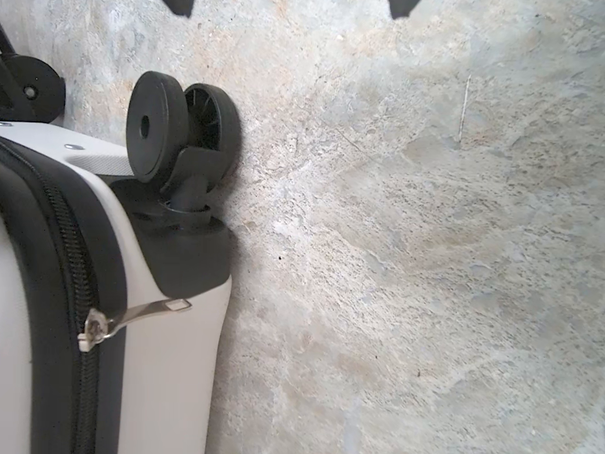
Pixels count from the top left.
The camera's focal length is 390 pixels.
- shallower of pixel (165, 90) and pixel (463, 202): pixel (463, 202)
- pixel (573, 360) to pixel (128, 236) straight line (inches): 7.1
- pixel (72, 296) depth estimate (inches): 5.7
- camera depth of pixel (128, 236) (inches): 6.7
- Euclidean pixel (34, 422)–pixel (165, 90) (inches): 5.8
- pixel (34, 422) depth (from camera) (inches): 5.4
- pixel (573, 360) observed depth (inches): 5.7
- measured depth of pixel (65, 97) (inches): 14.2
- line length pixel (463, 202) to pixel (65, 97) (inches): 14.6
